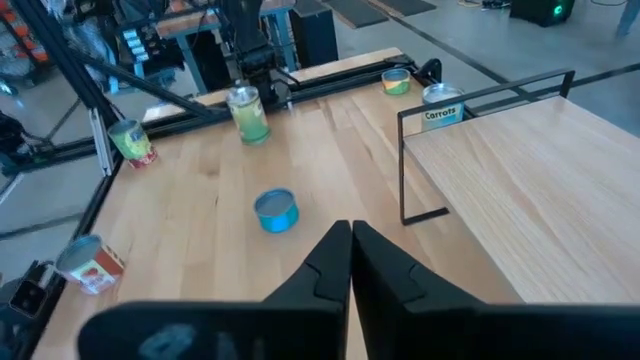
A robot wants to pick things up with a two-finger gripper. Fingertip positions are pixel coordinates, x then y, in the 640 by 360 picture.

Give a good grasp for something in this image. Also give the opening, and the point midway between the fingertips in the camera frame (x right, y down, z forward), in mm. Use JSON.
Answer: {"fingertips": [[253, 224], [303, 204]], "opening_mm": 85, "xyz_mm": [-64, 54, 510]}

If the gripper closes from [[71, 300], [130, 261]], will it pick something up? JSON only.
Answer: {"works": false, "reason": "slips"}

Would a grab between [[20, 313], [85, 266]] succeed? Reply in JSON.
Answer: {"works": false, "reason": "finger_hits_object"}

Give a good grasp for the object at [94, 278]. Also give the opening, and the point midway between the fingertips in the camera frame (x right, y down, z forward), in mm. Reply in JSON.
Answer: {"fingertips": [[62, 288], [117, 243]], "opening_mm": 85, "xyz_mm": [-335, 125, 471]}

